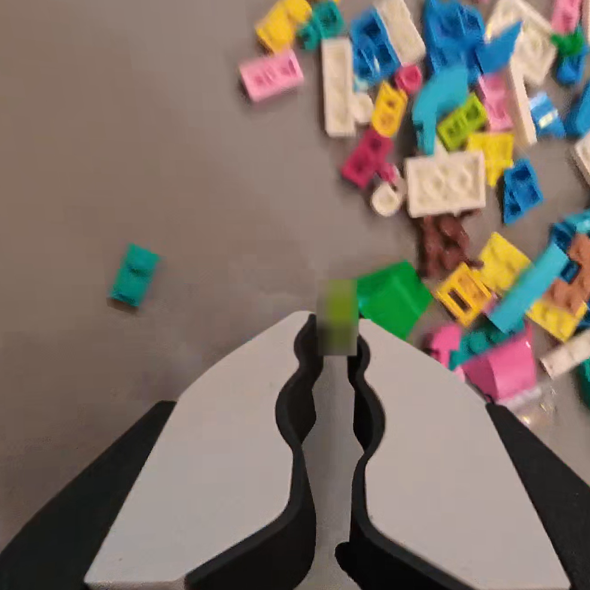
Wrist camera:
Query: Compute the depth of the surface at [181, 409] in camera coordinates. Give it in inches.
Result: Maybe 3.6 in.
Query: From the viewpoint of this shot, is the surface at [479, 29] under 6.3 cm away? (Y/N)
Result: N.
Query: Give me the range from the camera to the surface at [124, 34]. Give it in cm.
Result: It's 14.2 cm away.
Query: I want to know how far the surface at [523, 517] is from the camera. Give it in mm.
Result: Estimated at 66 mm.
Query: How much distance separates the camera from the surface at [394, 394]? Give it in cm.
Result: Around 9.3 cm.
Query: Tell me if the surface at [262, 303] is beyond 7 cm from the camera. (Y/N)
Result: Y.
